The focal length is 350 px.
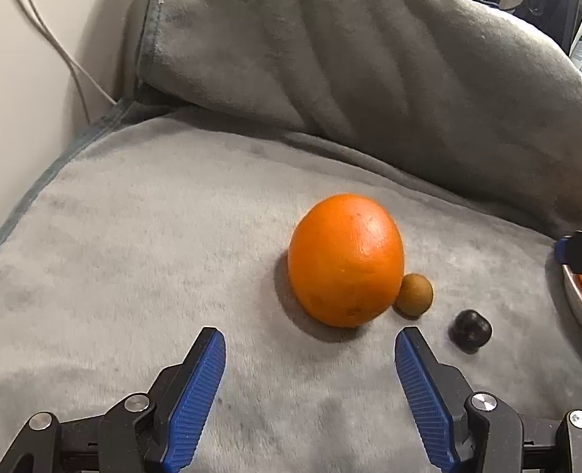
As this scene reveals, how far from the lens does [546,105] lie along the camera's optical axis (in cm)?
24.7

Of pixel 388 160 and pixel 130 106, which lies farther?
pixel 388 160

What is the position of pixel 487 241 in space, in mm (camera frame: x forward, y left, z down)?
(300, -189, 4)

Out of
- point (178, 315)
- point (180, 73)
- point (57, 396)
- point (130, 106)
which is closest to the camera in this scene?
point (57, 396)

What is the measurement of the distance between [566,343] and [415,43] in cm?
29.0

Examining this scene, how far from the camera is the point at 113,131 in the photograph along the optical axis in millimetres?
256

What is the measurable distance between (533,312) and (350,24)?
28.6cm

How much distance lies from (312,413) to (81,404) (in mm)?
106

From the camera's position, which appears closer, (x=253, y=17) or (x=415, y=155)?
(x=253, y=17)

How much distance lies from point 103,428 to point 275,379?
103 mm

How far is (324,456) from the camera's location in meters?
0.13

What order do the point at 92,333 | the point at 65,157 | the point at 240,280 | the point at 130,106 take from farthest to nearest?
1. the point at 130,106
2. the point at 65,157
3. the point at 240,280
4. the point at 92,333

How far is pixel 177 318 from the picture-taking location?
16.5cm

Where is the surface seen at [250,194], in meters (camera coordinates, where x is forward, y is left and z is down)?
(0.249, 0.029, -0.030)

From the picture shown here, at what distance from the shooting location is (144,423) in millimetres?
71

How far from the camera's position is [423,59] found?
246mm

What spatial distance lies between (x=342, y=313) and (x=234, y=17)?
24.1 cm

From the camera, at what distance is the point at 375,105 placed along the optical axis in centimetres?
28.4

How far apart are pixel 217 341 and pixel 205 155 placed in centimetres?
18.9

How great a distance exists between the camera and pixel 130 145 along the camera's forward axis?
9.83 inches

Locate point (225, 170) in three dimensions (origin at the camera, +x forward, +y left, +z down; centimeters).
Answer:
(26.0, 5.0, -5.0)

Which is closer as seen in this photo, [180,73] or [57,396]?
[57,396]

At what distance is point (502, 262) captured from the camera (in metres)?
0.28
